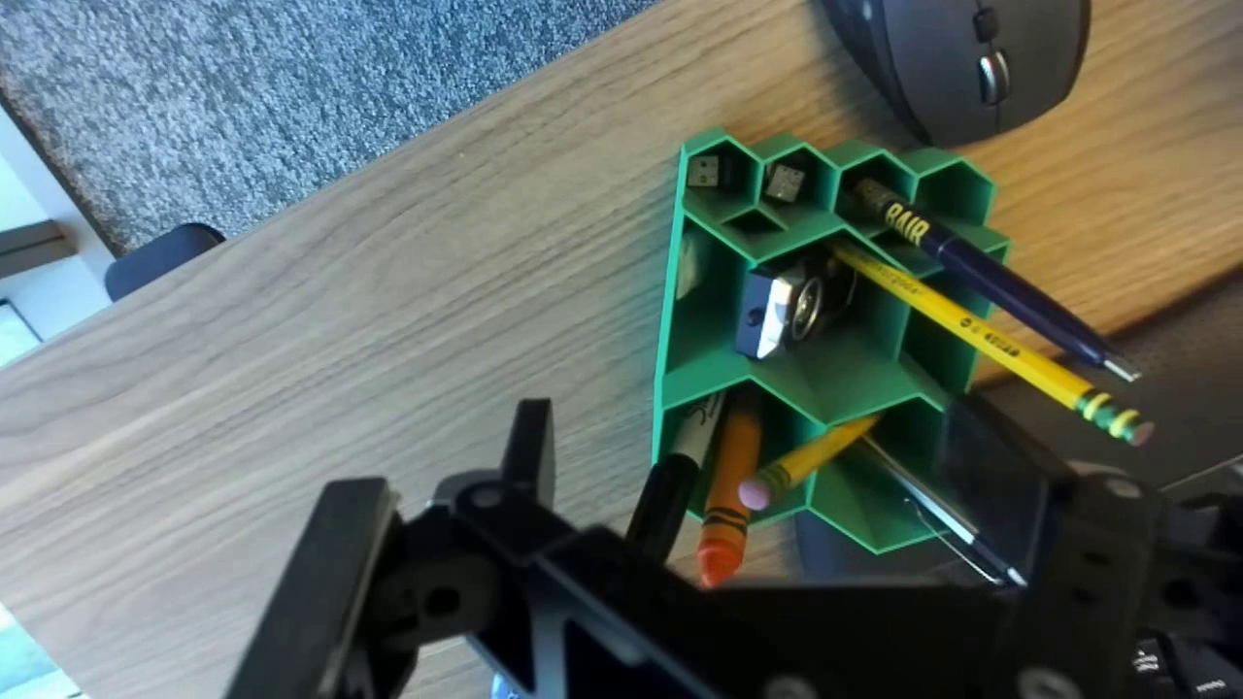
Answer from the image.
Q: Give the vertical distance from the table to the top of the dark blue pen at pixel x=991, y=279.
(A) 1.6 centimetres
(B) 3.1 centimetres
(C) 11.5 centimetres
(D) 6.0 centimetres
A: C
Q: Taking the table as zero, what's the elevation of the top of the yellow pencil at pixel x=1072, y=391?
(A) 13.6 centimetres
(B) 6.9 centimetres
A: A
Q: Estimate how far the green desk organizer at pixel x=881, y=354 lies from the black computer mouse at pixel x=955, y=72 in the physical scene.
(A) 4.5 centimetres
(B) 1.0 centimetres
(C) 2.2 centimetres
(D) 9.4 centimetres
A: D
